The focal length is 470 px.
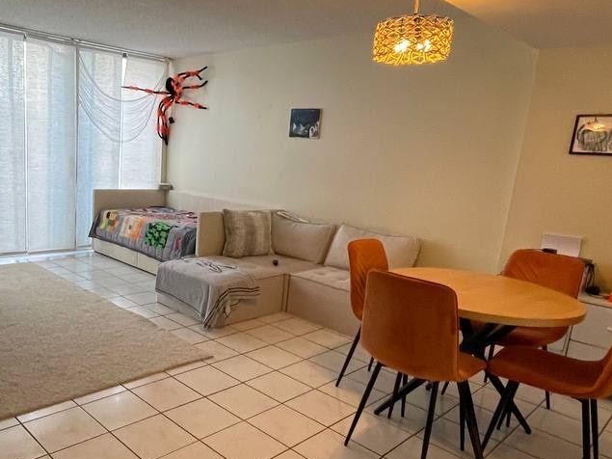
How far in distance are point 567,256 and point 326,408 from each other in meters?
1.94

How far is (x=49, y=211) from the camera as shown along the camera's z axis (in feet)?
17.3

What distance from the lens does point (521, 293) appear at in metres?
2.74

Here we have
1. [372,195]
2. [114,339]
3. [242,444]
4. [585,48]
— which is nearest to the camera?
[242,444]

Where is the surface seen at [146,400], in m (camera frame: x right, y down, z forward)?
(-0.92, 0.97, 2.47)

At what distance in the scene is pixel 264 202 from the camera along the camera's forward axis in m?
5.47

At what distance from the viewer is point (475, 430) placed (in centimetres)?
239

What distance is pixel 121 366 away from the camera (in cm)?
276

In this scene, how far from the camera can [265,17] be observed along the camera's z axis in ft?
13.6

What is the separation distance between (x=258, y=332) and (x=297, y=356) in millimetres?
508

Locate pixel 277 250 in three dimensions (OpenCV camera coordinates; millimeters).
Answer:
(-366, 230, 4902)

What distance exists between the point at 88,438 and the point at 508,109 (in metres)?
3.68

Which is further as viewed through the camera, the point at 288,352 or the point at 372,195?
the point at 372,195

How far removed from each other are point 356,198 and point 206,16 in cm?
214

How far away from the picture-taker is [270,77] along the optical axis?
17.5 feet

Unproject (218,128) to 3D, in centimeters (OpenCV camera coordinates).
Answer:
(-117, -124, 586)

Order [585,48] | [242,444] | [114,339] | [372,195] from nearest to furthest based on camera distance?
[242,444], [114,339], [585,48], [372,195]

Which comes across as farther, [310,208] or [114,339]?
[310,208]

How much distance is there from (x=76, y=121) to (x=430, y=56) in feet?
14.7

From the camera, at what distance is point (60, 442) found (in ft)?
6.52

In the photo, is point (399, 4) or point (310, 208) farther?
point (310, 208)

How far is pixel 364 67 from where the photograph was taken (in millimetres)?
4636

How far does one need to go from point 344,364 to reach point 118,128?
452 centimetres
